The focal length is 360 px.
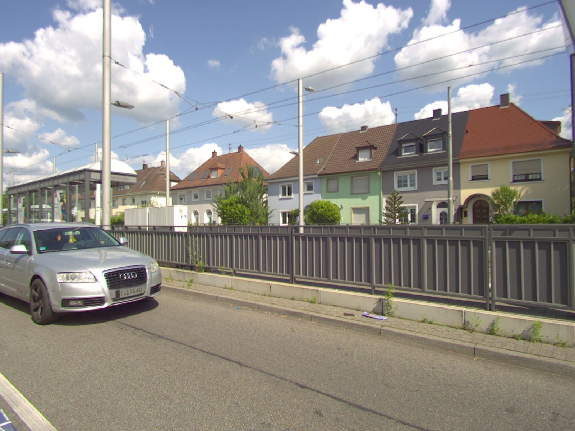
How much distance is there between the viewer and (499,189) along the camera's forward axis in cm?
2343

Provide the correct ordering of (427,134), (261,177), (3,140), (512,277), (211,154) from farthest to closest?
(211,154) > (261,177) > (427,134) > (3,140) > (512,277)

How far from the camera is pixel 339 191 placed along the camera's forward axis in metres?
35.0

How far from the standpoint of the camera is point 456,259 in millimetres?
4577

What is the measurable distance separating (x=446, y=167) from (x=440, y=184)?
4.35 ft

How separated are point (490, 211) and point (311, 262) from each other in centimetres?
2665

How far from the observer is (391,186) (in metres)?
32.2

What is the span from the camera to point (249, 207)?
3640 cm

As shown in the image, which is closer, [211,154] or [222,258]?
[222,258]

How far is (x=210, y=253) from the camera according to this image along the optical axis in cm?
723

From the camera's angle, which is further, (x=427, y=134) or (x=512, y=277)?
(x=427, y=134)

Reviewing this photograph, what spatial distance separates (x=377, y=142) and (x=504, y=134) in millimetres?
10613

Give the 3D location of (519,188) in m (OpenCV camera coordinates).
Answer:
(16.45, -1.91, 26.93)

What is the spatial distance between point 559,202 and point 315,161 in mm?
20347

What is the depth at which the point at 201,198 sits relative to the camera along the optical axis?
4639 centimetres

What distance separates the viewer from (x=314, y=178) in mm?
36010

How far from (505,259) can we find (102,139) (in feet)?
34.7

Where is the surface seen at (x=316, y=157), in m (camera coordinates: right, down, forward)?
(3.01, -6.12, 39.22)

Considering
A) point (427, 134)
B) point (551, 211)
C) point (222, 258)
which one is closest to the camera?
point (222, 258)

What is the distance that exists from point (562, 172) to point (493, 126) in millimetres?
6521

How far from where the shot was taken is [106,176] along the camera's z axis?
10.6m

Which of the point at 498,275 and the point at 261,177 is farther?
the point at 261,177

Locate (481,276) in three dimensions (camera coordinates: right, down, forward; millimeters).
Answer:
(2229, 682, 4330)
